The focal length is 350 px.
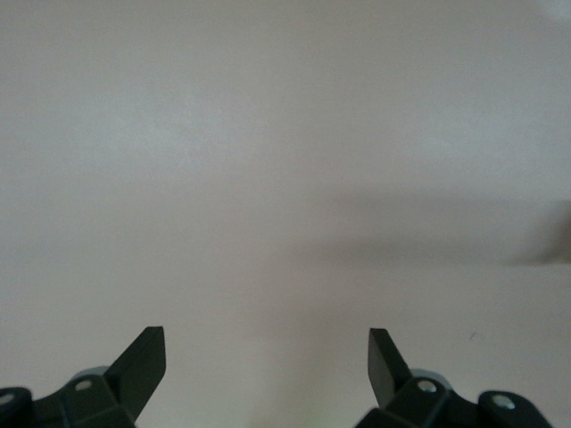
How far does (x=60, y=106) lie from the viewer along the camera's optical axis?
56.6cm

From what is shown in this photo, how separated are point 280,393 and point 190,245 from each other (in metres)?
0.337

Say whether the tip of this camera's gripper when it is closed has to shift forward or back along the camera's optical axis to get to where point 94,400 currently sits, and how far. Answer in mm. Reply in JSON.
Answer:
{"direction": "back", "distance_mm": 64}

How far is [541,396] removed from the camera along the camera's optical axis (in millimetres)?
683

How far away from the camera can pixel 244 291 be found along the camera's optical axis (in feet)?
2.067

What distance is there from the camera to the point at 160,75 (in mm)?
562

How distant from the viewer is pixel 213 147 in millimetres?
585

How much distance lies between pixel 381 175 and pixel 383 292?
217mm

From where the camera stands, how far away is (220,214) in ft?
1.984

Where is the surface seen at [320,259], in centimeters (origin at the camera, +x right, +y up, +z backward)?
(5.8, -7.4, -62.4)

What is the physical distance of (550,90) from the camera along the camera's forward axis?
587 millimetres

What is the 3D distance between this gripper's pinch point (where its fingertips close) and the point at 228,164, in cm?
46.2

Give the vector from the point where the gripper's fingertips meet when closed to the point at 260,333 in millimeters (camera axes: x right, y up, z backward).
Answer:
(-41, -153, -481)

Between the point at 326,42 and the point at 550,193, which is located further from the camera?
the point at 550,193

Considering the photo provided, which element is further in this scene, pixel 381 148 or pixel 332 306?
pixel 332 306

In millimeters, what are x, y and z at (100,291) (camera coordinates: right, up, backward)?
(-340, -133, -622)

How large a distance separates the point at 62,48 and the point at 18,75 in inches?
3.33

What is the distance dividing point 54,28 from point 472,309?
0.870 meters

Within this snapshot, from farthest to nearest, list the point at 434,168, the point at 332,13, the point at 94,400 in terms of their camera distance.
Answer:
the point at 434,168
the point at 332,13
the point at 94,400

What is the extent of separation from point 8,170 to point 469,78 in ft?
2.613

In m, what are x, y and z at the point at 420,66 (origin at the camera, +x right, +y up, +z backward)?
(0.221, 0.253, -0.573)

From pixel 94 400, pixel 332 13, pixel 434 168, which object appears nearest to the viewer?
pixel 94 400

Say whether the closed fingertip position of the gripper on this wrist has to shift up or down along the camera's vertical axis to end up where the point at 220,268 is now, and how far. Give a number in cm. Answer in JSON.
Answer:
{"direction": "down", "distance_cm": 2.9}

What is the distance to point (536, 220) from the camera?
0.626 meters

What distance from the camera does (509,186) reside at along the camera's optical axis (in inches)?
24.16

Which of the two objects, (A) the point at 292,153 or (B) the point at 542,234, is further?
(B) the point at 542,234

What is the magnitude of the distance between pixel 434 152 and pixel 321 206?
0.217 metres
